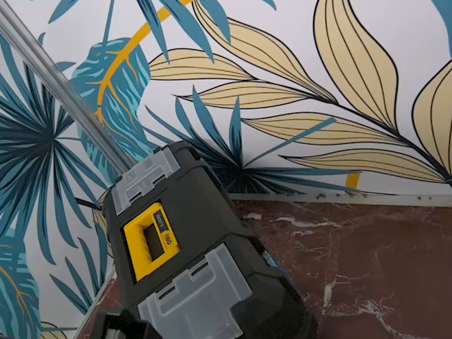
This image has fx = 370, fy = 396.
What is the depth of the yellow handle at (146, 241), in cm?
56.3
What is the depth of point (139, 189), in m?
0.628
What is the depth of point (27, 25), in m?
0.701
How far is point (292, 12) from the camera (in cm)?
46.9
